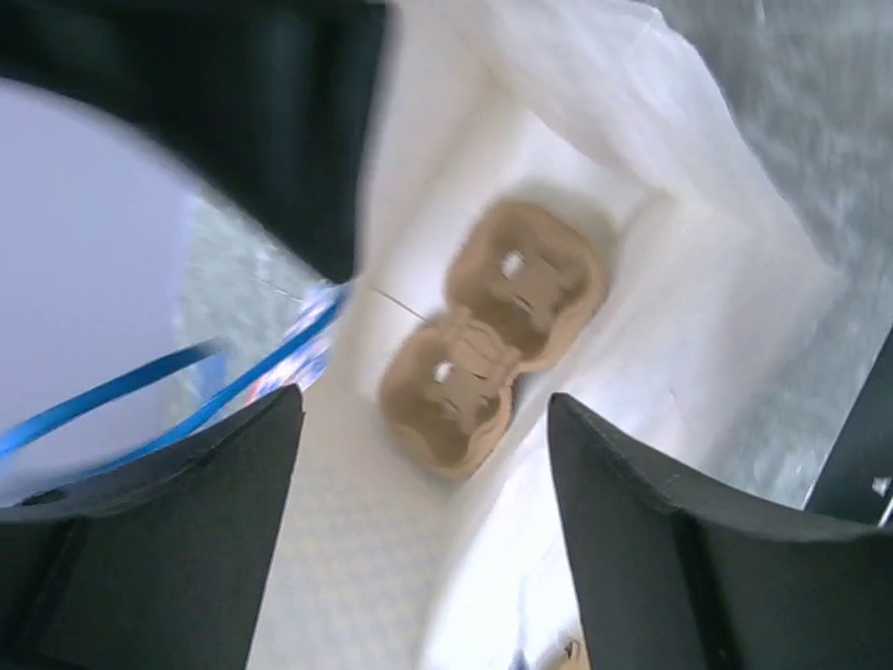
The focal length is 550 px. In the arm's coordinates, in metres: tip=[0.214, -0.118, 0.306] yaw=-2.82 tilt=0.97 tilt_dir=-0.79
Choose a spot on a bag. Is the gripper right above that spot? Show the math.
Bag: at (560, 143)
Spot straight below the gripper: (659, 349)
Error right in the image ≈ -0.075 m
Error up in the image ≈ 0.157 m
Image right, in the arm's axes = (cos(yaw), sin(yaw)) = (cos(-2.82), sin(-2.82)) = (-0.949, -0.316)
Image up, in the arm's axes = (-sin(yaw), cos(yaw)) = (0.316, -0.949)
Move = error right * image right + error up * image up = -0.075 * (-0.949, -0.316) + 0.157 * (0.316, -0.949) = (0.121, -0.125) m
Goal = tip + move = (0.214, -0.118) + (0.121, -0.125) = (0.335, -0.243) m
Length of the move = sqrt(0.121^2 + (-0.125)^2) = 0.174 m
Lined up (within 0.02 m)? 0.174 >= 0.02, so no
